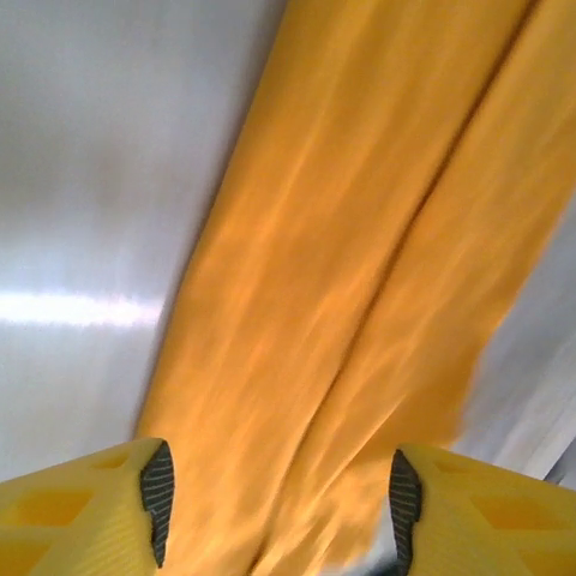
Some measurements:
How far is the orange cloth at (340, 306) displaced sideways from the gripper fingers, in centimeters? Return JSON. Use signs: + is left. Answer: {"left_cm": -2.3}
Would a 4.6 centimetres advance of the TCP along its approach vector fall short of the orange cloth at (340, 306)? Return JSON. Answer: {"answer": true}
